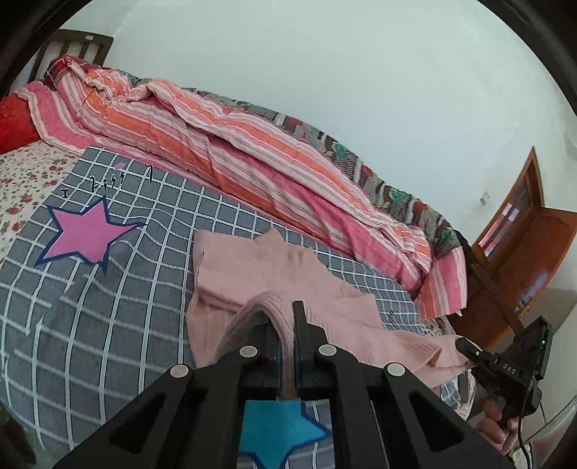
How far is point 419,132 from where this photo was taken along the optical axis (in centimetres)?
69.5

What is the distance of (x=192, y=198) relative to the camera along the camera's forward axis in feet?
1.334

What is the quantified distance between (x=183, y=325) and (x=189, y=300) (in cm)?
4.0

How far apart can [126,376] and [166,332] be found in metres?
0.073

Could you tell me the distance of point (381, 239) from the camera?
25.22 inches

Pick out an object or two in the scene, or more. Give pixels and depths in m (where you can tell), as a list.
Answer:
- pink star (87, 235)
- wooden door (523, 245)
- grey checked bedcover (108, 310): 0.179 m
- pale pink knit sweater (252, 274): 0.353 m
- blue star (278, 433): 0.191 m

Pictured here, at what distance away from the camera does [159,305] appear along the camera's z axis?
23.1 centimetres

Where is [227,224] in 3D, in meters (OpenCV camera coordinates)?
(-0.115, -0.053, 0.433)

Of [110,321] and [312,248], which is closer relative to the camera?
[110,321]

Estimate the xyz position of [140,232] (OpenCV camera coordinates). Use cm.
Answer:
(-21.6, -2.8, 28.1)

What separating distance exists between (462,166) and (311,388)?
128.3 centimetres

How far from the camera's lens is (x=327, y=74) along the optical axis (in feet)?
1.881

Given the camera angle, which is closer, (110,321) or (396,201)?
(110,321)

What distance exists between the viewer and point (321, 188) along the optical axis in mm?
543

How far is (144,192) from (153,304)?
0.248 meters

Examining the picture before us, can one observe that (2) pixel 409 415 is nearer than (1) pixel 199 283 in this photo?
Yes

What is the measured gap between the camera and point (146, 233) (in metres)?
0.293

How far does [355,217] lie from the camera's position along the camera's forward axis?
595 mm
